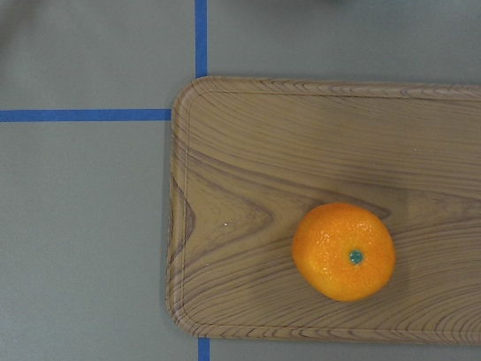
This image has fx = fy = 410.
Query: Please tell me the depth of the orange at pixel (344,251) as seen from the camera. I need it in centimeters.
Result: roughly 28.9 centimeters
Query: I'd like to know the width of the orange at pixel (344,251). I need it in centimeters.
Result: roughly 6.9 centimeters
